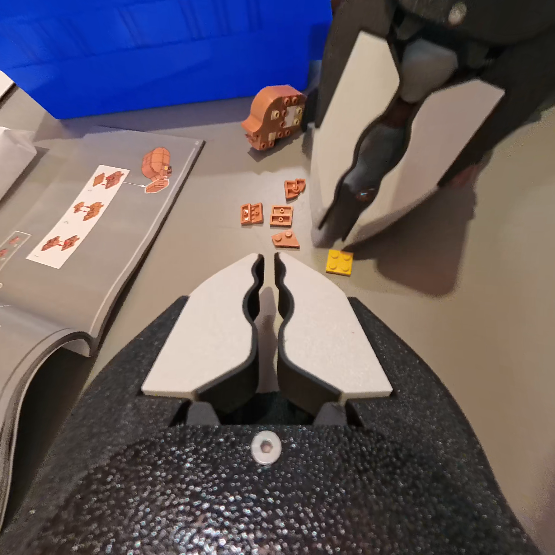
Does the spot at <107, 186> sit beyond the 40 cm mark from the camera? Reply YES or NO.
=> NO
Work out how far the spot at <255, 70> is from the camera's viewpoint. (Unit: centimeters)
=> 21.8 cm
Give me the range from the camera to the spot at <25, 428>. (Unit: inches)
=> 5.9 in
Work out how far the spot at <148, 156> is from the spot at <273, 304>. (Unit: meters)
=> 0.183 m
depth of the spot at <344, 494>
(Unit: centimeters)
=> 4.4 cm
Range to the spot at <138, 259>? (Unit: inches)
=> 7.1 in
